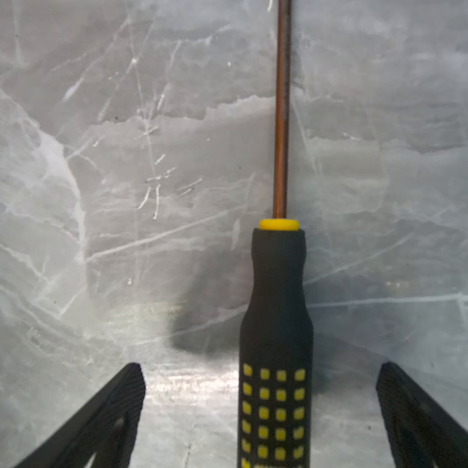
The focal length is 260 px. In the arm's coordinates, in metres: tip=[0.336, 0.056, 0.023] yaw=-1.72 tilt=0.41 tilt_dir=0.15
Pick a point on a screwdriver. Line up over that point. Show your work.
Screwdriver: pixel (275, 389)
Where the gripper would land: (263, 377)
Offset right in the image ≈ 0.005 m
Offset up in the image ≈ 0.005 m (as if seen from straight overhead; perspective puts the point's pixel below the landing spot)
Image right, in the arm's axes = (cos(yaw), sin(yaw)) = (cos(-1.72), sin(-1.72)) = (-0.149, -0.989)
Image up, in the arm's axes = (-sin(yaw), cos(yaw)) = (0.989, -0.149)
Move = offset right × image right + offset up × image up = 0.005 × (-0.149, -0.989) + 0.005 × (0.989, -0.149) = (0.004, -0.006) m
Target = tip + move = (0.336, 0.056) + (0.004, -0.006) = (0.340, 0.050) m
Distance to move = √(0.004² + (-0.006)²) = 0.007 m
Lined up already (within 0.02 m)? 0.007 < 0.02, so yes
